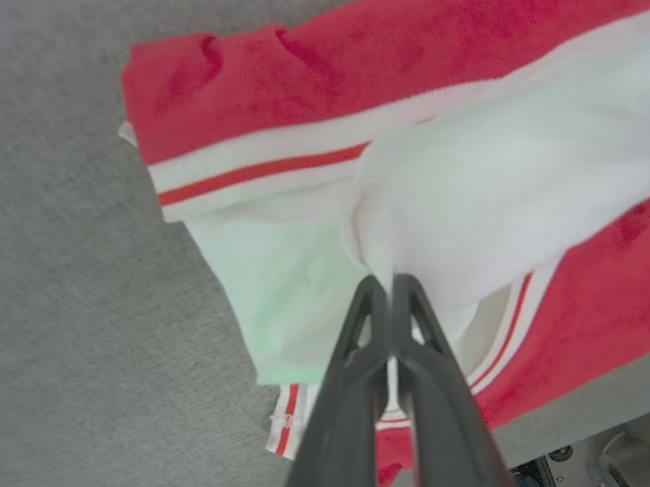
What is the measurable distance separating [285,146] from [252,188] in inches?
0.68

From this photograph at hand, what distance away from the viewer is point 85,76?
0.152 metres

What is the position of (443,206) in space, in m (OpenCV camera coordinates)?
(0.036, -0.012, 0.132)

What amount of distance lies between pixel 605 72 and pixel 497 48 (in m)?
0.037

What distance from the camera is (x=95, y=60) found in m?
0.150

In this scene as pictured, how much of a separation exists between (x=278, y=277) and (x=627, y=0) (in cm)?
15.4

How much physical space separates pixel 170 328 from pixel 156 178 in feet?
0.236

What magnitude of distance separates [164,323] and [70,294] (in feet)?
0.120

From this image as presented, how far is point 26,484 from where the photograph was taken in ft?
0.740

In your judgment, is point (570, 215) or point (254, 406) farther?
point (254, 406)

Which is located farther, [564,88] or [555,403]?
[555,403]

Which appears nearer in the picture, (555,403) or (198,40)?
(198,40)

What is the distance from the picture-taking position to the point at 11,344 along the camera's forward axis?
19.1 centimetres

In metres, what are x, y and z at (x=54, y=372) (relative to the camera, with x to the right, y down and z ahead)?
(-0.113, 0.053, 0.196)

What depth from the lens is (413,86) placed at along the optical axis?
0.138m

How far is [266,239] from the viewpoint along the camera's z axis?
5.89 inches

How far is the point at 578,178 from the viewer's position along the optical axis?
13.4 cm

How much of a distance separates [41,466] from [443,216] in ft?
0.724

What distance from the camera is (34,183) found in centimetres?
16.5

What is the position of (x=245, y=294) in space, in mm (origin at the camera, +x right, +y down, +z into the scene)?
(-28, 17, 156)

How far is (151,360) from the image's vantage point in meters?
0.194
